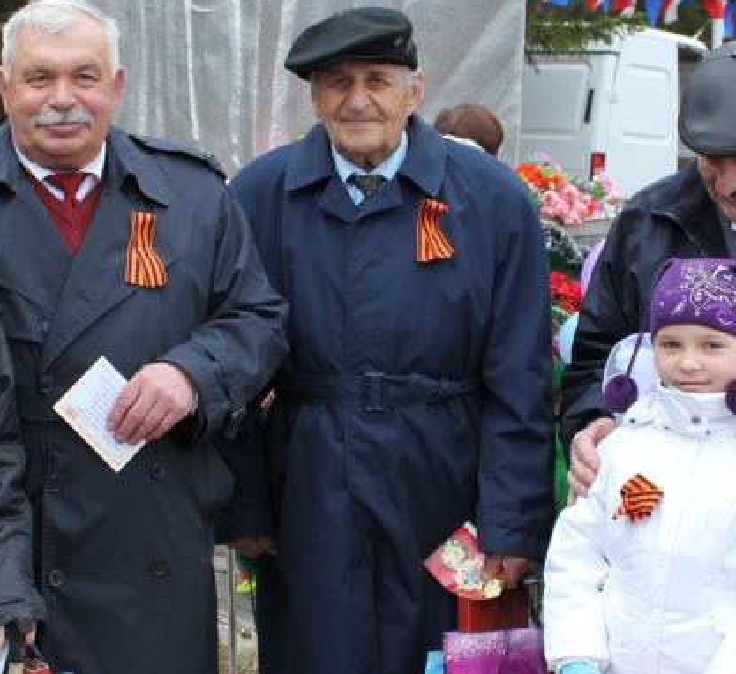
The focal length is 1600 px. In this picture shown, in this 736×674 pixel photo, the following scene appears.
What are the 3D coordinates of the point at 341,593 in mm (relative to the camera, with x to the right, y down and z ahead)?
(-52, 506, 3134)

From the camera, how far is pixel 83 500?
2857mm

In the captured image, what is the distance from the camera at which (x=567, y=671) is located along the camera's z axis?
2785 mm

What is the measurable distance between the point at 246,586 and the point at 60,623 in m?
1.50

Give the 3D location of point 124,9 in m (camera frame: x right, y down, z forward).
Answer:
(-0.97, -1.30, 6.43)

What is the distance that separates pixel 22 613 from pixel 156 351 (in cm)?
58

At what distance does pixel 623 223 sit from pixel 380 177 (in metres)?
0.49

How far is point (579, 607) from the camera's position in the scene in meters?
2.81

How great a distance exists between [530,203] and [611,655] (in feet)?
3.23

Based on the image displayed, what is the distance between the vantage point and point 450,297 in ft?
10.4

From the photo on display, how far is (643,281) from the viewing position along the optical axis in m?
3.10

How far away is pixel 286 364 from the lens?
3.24 meters

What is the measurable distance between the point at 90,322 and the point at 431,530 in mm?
808

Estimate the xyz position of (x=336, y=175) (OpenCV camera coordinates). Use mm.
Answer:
(-65, -323, 3243)

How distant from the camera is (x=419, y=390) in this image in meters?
3.16

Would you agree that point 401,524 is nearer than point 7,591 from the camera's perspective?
No

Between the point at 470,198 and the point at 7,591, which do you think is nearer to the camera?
the point at 7,591

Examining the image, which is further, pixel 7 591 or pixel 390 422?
pixel 390 422

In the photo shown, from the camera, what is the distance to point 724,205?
9.79 feet

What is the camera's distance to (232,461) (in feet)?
10.7

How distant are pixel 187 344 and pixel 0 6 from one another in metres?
8.13
